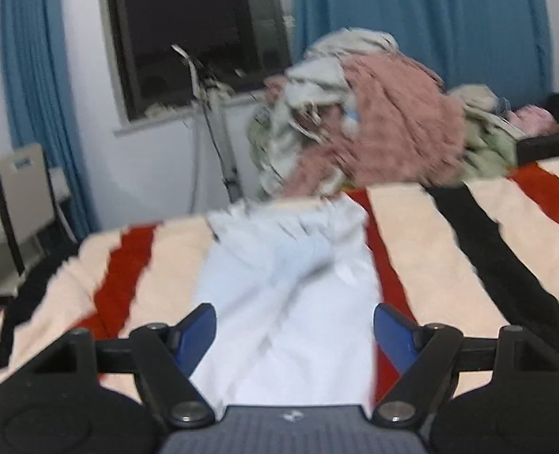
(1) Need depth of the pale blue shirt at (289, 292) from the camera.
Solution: Its depth is about 43.6 cm.
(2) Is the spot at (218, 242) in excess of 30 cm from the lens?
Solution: yep
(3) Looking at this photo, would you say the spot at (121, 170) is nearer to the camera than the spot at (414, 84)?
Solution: nope
